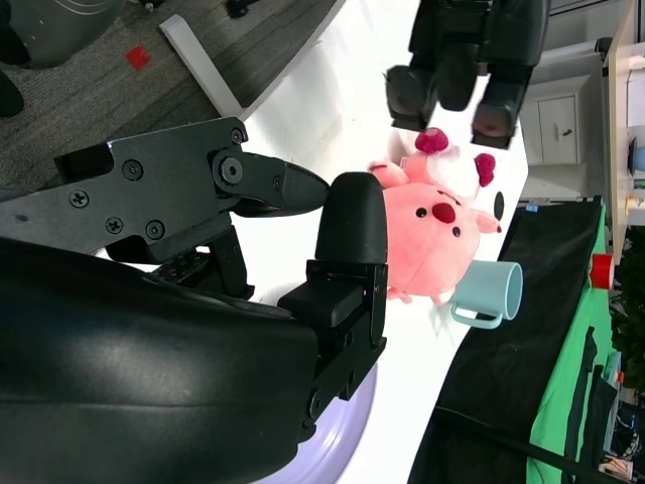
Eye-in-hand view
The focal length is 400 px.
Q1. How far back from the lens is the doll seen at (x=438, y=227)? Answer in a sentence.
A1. The distance between the lens and the doll seen at (x=438, y=227) is 396 millimetres.

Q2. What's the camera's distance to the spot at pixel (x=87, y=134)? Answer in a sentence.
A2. The camera sees the spot at pixel (x=87, y=134) at a depth of 921 millimetres.

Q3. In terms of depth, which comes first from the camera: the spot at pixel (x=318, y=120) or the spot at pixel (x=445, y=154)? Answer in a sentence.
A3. Out of the spot at pixel (x=318, y=120) and the spot at pixel (x=445, y=154), closest to the camera is the spot at pixel (x=318, y=120).

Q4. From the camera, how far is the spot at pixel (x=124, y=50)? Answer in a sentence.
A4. The distance between the lens and the spot at pixel (x=124, y=50) is 974 millimetres.

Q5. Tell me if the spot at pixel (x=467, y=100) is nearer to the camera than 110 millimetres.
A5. no

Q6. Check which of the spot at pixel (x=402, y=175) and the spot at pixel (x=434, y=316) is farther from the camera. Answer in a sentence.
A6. Looking at the spot at pixel (x=402, y=175) and the spot at pixel (x=434, y=316), the one further back is the spot at pixel (x=434, y=316).

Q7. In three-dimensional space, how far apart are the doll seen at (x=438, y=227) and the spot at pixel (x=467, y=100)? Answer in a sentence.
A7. Measured point to point, the doll seen at (x=438, y=227) and the spot at pixel (x=467, y=100) are 156 millimetres apart.

